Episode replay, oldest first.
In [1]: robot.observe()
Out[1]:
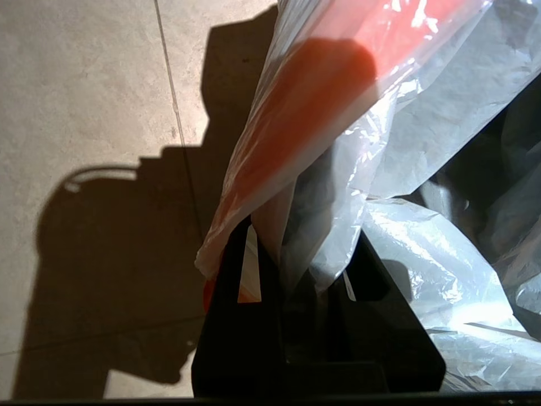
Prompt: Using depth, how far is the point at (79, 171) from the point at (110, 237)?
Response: Approx. 75 millimetres.

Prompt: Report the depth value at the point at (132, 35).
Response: Approx. 360 millimetres.

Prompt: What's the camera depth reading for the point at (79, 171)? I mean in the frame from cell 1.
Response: Approx. 370 millimetres.

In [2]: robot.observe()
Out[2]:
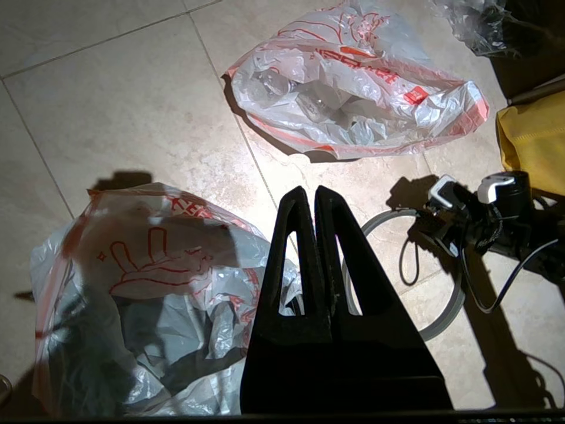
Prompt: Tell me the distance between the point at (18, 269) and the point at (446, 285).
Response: Approx. 759 millimetres.

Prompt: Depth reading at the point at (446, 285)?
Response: Approx. 750 millimetres.

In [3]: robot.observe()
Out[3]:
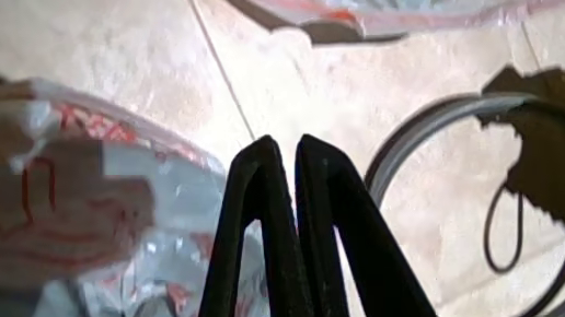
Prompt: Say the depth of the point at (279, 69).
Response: Approx. 691 millimetres.

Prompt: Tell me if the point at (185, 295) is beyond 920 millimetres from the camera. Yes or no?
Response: No.

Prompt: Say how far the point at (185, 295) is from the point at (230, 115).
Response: Approx. 245 millimetres.

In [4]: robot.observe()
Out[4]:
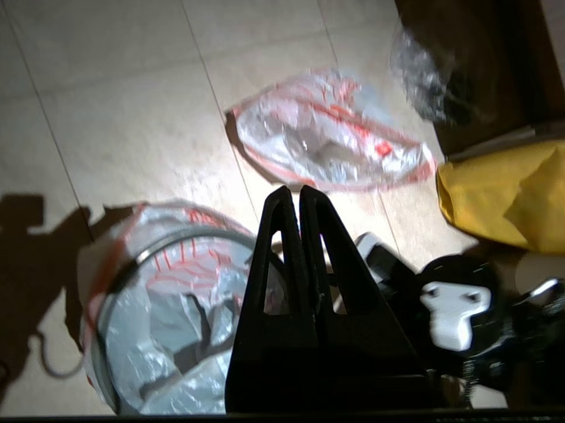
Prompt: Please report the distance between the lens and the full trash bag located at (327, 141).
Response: Approx. 704 millimetres.

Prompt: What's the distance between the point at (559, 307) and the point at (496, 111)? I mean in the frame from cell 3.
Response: Approx. 219 millimetres.

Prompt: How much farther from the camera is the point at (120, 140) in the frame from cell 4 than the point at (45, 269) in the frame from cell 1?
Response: 326 millimetres.

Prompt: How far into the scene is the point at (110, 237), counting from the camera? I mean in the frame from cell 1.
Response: Approx. 379 millimetres.

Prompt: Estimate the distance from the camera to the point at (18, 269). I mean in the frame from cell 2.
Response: Approx. 592 millimetres.

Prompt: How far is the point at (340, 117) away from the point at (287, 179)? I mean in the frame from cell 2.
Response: Approx. 148 millimetres.

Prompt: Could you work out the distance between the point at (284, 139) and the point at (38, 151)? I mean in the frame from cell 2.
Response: Approx. 392 millimetres.

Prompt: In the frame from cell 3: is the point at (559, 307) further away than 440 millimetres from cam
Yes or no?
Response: Yes.

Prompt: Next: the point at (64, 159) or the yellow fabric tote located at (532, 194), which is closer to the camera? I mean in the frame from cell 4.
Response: The point at (64, 159).

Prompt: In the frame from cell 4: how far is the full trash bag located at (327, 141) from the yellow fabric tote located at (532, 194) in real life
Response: Approx. 447 millimetres.

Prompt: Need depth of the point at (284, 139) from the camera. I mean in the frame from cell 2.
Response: Approx. 627 millimetres.

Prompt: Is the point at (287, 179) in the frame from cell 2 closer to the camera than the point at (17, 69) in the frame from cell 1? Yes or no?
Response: No.

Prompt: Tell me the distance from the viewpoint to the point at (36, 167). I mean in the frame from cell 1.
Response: Approx. 366 millimetres.

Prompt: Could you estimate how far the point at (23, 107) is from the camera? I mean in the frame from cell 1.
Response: Approx. 358 millimetres.

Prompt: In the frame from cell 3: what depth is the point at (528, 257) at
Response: Approx. 763 millimetres.

